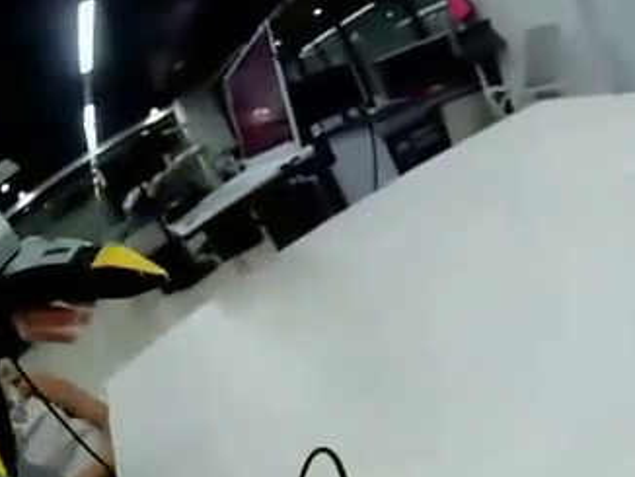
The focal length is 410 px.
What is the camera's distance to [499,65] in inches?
84.63

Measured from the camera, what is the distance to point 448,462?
0.177 meters

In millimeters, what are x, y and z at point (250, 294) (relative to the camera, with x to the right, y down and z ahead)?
(-87, 72, 525)

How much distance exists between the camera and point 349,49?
11.981 ft

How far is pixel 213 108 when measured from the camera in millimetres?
4280

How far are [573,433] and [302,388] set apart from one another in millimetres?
196

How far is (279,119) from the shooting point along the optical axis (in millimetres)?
701

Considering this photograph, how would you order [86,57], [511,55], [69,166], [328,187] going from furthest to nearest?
[69,166], [86,57], [511,55], [328,187]

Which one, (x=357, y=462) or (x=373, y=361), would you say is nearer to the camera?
(x=357, y=462)

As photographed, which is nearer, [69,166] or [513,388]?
[513,388]

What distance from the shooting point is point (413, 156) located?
2189 millimetres

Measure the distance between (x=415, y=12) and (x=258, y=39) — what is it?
3.009 metres

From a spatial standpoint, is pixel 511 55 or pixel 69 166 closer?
pixel 511 55

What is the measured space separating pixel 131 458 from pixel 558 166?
0.597 metres

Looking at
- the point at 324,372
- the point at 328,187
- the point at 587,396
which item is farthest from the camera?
the point at 328,187

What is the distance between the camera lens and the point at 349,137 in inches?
85.47

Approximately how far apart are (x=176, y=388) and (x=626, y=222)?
462 millimetres

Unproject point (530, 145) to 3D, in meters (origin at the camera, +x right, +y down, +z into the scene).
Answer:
(0.354, -0.170, 0.621)

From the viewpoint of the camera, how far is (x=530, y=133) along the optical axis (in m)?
0.696

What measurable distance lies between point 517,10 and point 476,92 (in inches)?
22.91

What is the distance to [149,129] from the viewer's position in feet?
13.718

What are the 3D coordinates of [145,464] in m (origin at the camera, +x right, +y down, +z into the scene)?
(-0.148, 0.180, 0.283)

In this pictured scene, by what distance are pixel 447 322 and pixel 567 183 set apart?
0.882 ft
